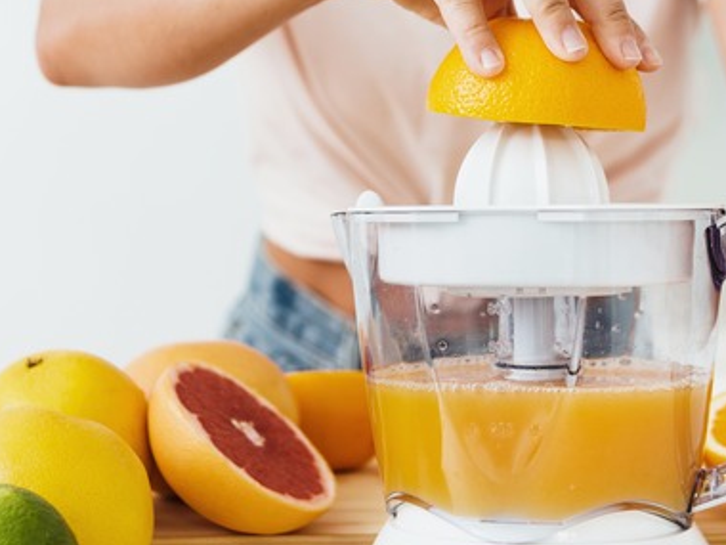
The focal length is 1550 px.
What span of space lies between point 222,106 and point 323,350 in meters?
1.45

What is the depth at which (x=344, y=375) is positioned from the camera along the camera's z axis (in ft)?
3.73

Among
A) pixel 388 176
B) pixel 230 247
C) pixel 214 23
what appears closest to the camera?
pixel 214 23

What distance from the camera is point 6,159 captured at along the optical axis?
3.16m

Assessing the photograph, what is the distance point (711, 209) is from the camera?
0.76 metres

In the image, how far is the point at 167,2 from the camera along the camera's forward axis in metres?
1.26

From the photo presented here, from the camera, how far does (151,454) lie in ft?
3.16

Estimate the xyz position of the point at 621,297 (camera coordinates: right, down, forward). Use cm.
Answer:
(13, 1, 77)

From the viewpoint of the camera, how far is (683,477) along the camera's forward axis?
2.63ft

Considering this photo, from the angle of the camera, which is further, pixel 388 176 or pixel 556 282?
pixel 388 176

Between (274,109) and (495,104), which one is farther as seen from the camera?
(274,109)

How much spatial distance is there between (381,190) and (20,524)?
1042mm

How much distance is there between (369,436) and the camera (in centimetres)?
115

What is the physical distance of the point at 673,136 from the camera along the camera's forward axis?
5.60 ft

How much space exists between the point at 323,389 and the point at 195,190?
201cm

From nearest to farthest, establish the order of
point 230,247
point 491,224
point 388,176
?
point 491,224 < point 388,176 < point 230,247

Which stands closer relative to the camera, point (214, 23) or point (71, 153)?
point (214, 23)

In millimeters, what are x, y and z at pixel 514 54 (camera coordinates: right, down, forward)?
(76, -110, 784)

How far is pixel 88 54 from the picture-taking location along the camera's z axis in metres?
1.39

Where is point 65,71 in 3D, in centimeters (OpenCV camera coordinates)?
(-28, -19, 145)

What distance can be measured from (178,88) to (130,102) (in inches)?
3.9

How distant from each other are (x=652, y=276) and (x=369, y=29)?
34.8 inches

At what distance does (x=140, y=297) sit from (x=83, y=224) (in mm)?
191
